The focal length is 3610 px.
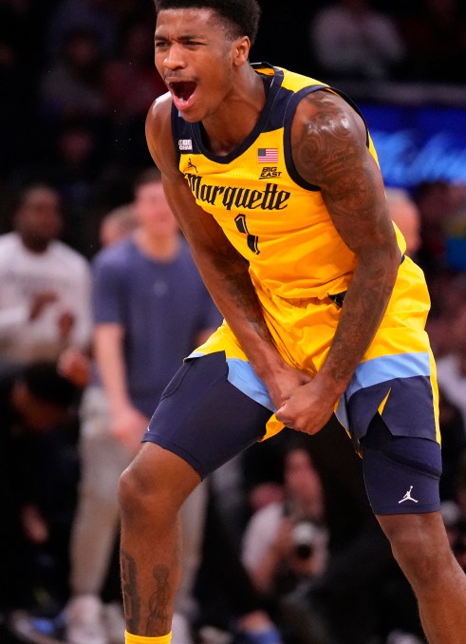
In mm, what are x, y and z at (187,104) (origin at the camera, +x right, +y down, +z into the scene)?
(-101, -479, 7991)

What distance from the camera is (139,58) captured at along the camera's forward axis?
23.3m

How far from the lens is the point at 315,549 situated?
16.4 m

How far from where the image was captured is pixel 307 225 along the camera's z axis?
8228 mm

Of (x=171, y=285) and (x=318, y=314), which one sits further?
(x=171, y=285)

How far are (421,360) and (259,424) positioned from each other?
406 mm

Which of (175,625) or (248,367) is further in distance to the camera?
(175,625)

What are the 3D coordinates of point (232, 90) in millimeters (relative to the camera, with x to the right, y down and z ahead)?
(-2, -516, 8066)

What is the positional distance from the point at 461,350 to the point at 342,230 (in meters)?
10.4

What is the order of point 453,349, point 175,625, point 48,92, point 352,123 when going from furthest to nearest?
point 48,92 → point 453,349 → point 175,625 → point 352,123

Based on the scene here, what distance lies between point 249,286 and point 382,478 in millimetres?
798

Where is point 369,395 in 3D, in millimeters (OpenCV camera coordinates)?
(313, 168, 8265)

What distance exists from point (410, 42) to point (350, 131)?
18.2 metres

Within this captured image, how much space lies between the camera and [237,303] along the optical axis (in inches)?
339

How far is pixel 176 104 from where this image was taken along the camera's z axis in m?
8.04

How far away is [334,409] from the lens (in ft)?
27.6

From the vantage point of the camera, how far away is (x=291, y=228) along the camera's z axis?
823 centimetres

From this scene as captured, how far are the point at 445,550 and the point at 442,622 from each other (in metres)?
0.17

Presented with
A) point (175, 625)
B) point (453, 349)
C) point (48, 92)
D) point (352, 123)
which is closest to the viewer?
point (352, 123)

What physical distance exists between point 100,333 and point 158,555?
7561 mm

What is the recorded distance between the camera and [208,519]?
1635cm

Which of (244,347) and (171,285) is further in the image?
(171,285)

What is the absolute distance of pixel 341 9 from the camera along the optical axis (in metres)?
25.3
